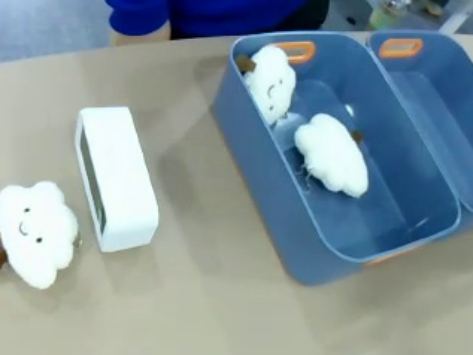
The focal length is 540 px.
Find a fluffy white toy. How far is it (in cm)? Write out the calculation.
Location: (334, 160)
Opposite edges: (310, 122), (356, 197)
Size in the image = sqrt((356 - 310)^2 + (197 - 122)^2) = 88 px
Actual size ≈ 10.1 cm
Distance = focal length * actual size / size in the image = 540 * 10.1 / 88 = 62.0 cm
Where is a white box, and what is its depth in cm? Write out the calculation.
Location: (115, 176)
Opposite edges: (100, 108), (132, 246)
Size in the image = sqrt((132 - 100)^2 + (246 - 108)^2) = 142 px
Actual size ≈ 13.6 cm
Distance = focal length * actual size / size in the image = 540 * 13.6 / 142 = 51.7 cm
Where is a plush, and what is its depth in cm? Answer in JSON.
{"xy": [269, 72], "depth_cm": 57.9}
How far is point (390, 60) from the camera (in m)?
0.719
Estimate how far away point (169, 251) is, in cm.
54.1
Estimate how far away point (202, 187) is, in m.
0.582
